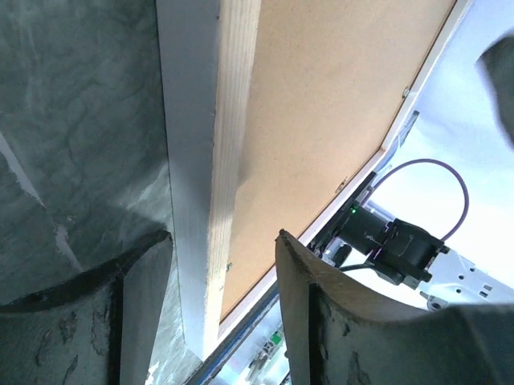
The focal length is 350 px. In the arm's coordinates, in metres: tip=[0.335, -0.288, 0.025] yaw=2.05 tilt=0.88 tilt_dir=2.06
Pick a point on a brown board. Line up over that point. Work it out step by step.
Brown board: at (340, 51)
Going straight down, the gripper lands at: (218, 235)
Error right in the picture ≈ 0.107 m
Error up in the picture ≈ 0.037 m
Picture right, in the arm's axes = (cos(yaw), sin(yaw)) = (cos(2.05), sin(2.05)) = (-0.461, 0.887)
Picture up, in the arm's axes = (-sin(yaw), cos(yaw)) = (-0.887, -0.461)
Move = error right × picture right + error up × picture up = 0.107 × (-0.461, 0.887) + 0.037 × (-0.887, -0.461) = (-0.082, 0.078) m
Target = tip + move = (0.335, -0.288) + (-0.082, 0.078) = (0.253, -0.210) m
Length of the move = √((-0.082)² + 0.078²) = 0.113 m
Lined up to begin with (within 0.02 m)? 0.113 ≥ 0.02, so no
